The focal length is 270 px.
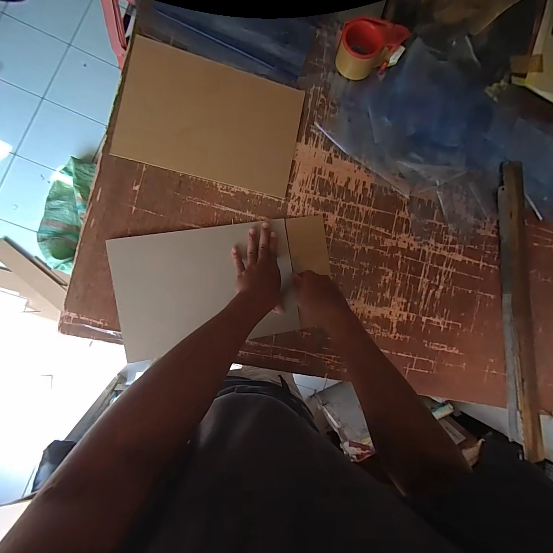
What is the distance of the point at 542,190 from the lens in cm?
69.1

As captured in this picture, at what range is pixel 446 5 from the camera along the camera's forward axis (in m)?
0.675

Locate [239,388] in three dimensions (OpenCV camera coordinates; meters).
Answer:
(-0.069, 0.211, 0.514)

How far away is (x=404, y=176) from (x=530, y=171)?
13.98 inches

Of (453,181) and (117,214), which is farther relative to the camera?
(453,181)

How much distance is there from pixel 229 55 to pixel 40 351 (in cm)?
159.0

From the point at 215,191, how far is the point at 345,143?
1.010ft

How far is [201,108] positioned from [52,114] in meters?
1.339

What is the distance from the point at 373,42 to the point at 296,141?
0.787 feet

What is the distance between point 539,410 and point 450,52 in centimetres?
91.5

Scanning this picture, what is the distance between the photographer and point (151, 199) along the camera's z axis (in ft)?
1.744

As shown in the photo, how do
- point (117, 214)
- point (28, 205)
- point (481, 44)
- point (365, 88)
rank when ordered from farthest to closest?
1. point (28, 205)
2. point (481, 44)
3. point (365, 88)
4. point (117, 214)

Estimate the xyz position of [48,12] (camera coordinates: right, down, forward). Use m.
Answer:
(-1.150, -1.336, 1.380)

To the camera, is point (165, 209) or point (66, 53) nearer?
point (165, 209)

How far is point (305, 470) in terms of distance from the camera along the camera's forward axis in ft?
0.919

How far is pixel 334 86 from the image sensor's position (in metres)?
0.598

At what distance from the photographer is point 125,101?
1.692 feet

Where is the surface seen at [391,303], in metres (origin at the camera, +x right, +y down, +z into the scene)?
(0.261, 0.060, 0.619)

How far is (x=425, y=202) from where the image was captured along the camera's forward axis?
2.101 feet

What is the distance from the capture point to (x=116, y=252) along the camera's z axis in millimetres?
509

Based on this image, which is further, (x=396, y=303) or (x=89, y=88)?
(x=89, y=88)

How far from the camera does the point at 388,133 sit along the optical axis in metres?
0.613

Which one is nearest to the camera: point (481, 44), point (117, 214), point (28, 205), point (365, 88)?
point (117, 214)
